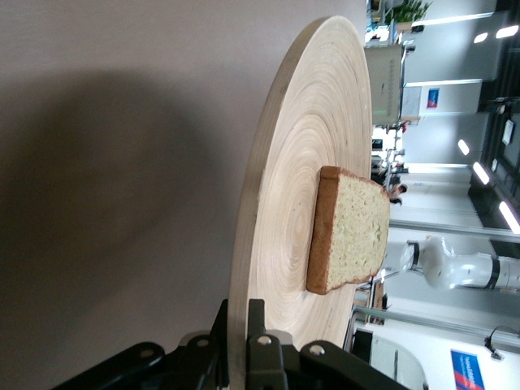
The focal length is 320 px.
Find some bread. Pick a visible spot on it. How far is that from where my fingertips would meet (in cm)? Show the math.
Where the fingertips would meet: pixel (242, 317), depth ≈ 16.4 cm
Bread: pixel (353, 203), depth ≈ 28.8 cm
Forward = object depth − fingertip depth = 28.8 − 16.4 = 12.4 cm
Right of the fingertips ≈ 9.3 cm
Down from the fingertips ≈ -5.8 cm
Total distance = √(forward² + right² + down²) = √(12.4² + 9.3² + (-5.8)²) = 16.5 cm
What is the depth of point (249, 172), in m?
0.128
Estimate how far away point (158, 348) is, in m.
0.114
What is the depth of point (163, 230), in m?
0.256
